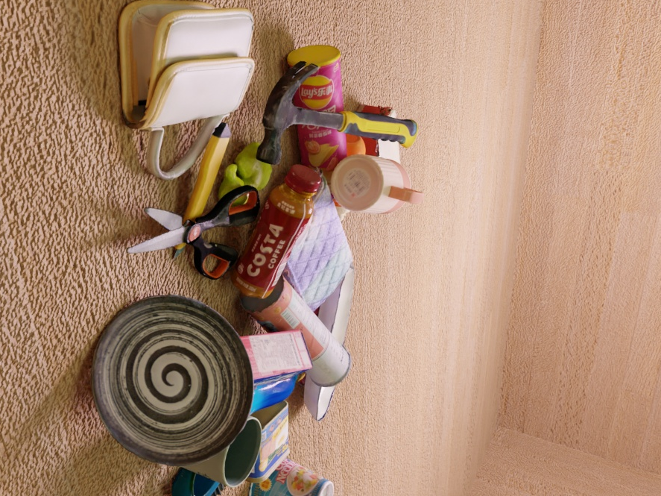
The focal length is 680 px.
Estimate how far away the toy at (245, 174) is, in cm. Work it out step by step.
Edges: (258, 142), (219, 198)
True size parallel to the image plane ≈ 8.5 cm
Size in pixels = √((258 − 219)² + (198 − 142)²) = 68 px
Distance from the camera = focal length × true size / size in pixels = 680 × 8.5 / 68 = 85.0 cm
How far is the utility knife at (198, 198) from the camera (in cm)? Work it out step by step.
Edges: (224, 122), (179, 254)
True size parallel to the image plane ≈ 15.4 cm
Size in pixels = √((224 − 179)² + (254 − 122)²) = 139 px
Distance from the camera = focal length × true size / size in pixels = 680 × 15.4 / 139 = 75.3 cm
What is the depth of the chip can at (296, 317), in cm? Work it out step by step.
Edges: (267, 295), (340, 381)
True size parallel to the image plane ≈ 16.1 cm
Size in pixels = √((340 − 267)² + (381 − 295)²) = 113 px
Distance from the camera = focal length × true size / size in pixels = 680 × 16.1 / 113 = 96.9 cm
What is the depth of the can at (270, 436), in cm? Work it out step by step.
Edges: (271, 405), (267, 478)
True size parallel to the image plane ≈ 10.6 cm
Size in pixels = √((271 − 267)² + (478 − 405)²) = 73 px
Distance from the camera = focal length × true size / size in pixels = 680 × 10.6 / 73 = 98.7 cm
